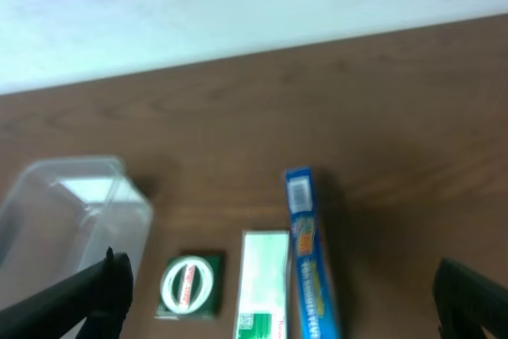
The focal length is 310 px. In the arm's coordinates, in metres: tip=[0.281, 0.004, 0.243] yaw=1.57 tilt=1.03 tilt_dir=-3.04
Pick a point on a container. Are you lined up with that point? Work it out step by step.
Container: pixel (74, 210)
Going straight down, the gripper lands: below the image
Error right in the image ≈ -0.324 m
Error up in the image ≈ 0.157 m
Image right, in the arm's axes = (cos(yaw), sin(yaw)) = (cos(1.57), sin(1.57)) = (0.001, 1.000)
Image up, in the arm's axes = (-sin(yaw), cos(yaw)) = (-1.000, 0.001)
Move = error right · image right + error up · image up = -0.324 · (0.001, 1.000) + 0.157 · (-1.000, 0.001) = (-0.157, -0.324) m
Target = tip + move = (0.281, 0.004) + (-0.157, -0.324) = (0.124, -0.320) m
Distance to move = √((-0.157)² + (-0.324)²) = 0.360 m
Lined up (within 0.02 m)? 0.360 ≥ 0.02, so no
